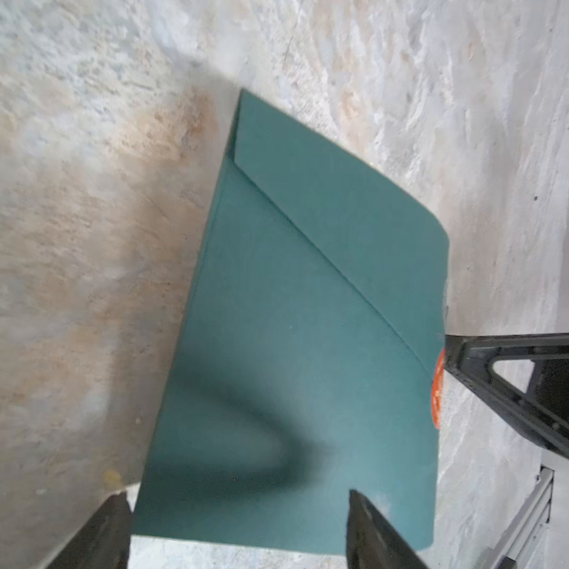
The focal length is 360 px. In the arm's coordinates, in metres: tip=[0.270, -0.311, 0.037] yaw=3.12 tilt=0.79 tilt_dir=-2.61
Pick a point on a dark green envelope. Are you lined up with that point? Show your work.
Dark green envelope: at (285, 336)
Spot straight below the gripper: (205, 476)
Error right in the picture ≈ 0.027 m
Error up in the picture ≈ 0.039 m
Picture right, in the arm's axes = (cos(yaw), sin(yaw)) = (cos(3.12), sin(3.12)) = (-1.000, 0.022)
Picture up, in the arm's axes = (-sin(yaw), cos(yaw)) = (-0.022, -1.000)
Move = error right × picture right + error up × picture up = 0.027 × (-1.000, 0.022) + 0.039 × (-0.022, -1.000) = (-0.028, -0.038) m
New position = tip + move = (0.270, -0.311) + (-0.028, -0.038) = (0.242, -0.349) m
Length of the move = √((-0.028)² + (-0.038)²) = 0.047 m
Lined up (within 0.02 m)? 0.047 ≥ 0.02, so no
